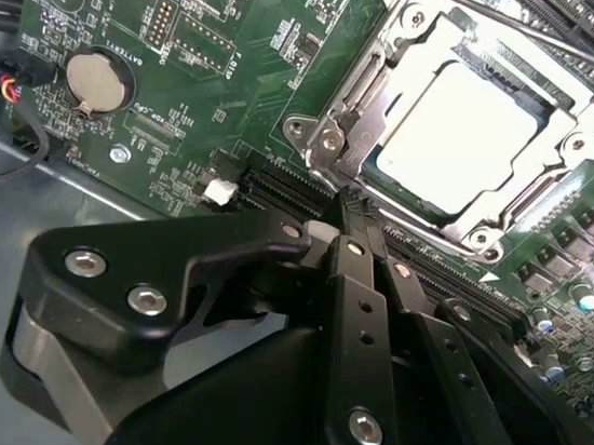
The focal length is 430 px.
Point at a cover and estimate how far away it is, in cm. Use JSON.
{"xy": [566, 124], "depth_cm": 13.9}
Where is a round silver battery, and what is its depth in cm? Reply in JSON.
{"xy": [100, 81], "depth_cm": 14.4}
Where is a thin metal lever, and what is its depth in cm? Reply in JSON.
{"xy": [522, 26], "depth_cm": 12.9}
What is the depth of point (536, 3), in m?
0.125
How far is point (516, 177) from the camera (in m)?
0.151
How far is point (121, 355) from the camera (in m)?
0.066
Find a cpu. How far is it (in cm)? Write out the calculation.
Pixel: (467, 133)
Edges: (420, 196), (498, 88)
Size in the image = sqrt((498 - 420)^2 + (196 - 88)^2) = 133 px
Real size: about 4.3 cm
Depth = focal length * real size / size in the image = 430 * 4.3 / 133 = 13.9 cm
